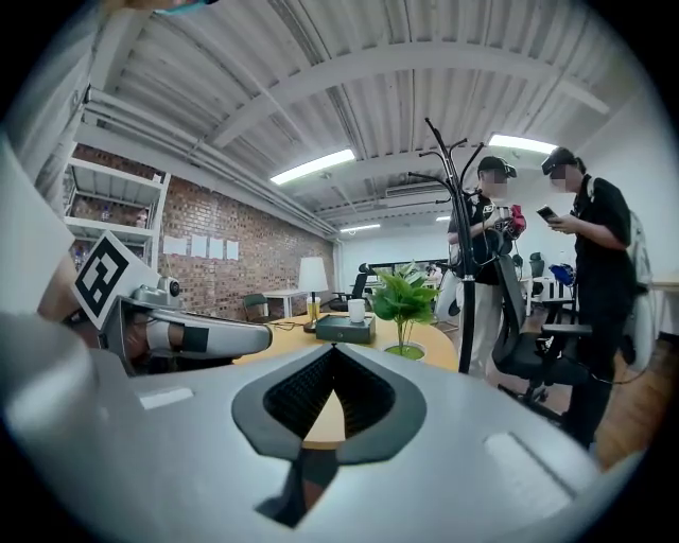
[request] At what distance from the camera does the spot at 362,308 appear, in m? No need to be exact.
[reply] 0.68 meters
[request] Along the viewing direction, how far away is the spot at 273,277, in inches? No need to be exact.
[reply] 123 inches
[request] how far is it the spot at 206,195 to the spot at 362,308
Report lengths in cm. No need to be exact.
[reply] 258 centimeters
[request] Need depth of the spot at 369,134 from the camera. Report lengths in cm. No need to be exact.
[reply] 185 centimeters
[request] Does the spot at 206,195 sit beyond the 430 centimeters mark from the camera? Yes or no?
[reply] No
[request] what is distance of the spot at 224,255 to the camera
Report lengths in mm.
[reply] 2149 millimeters
